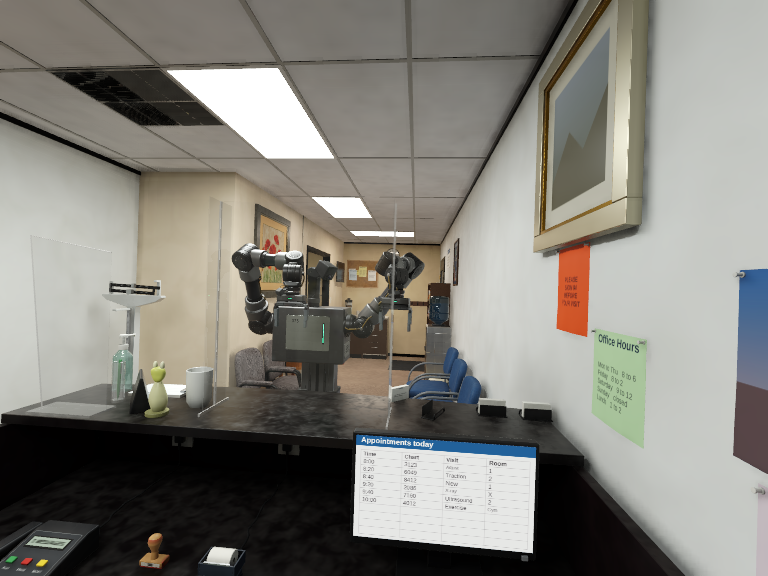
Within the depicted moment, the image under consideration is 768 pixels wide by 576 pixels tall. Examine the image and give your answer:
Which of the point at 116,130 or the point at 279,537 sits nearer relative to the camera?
the point at 279,537

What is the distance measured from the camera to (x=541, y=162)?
1.34 meters

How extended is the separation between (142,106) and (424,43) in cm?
163.2

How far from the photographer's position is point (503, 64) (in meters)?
1.53

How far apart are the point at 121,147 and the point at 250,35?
1885 mm

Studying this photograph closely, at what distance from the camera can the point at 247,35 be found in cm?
140.1

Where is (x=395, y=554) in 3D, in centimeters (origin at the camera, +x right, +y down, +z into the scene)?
(3.1, 72.7, 96.9)

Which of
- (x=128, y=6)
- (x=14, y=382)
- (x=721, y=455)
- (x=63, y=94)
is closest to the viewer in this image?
(x=721, y=455)

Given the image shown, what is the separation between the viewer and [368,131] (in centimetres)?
222.9

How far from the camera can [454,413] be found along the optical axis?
125.3cm

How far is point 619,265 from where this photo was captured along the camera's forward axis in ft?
2.81

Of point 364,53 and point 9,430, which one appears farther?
point 364,53

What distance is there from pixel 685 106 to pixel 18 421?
6.287ft

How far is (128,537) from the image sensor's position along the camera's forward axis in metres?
1.00

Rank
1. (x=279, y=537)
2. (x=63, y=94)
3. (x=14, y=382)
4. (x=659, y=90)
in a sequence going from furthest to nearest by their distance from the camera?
(x=14, y=382) → (x=63, y=94) → (x=279, y=537) → (x=659, y=90)

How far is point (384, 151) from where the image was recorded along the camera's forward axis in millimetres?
2547

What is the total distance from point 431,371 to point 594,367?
12.477 feet

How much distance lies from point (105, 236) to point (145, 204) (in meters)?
0.48

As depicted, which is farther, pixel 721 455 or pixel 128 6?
pixel 128 6

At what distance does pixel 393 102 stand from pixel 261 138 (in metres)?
1.00

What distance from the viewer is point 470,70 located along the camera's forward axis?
5.175ft

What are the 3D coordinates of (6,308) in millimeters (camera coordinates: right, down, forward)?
(-2330, 127, 2192)

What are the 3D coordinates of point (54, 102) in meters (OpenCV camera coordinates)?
(-1.846, -1.039, 1.991)
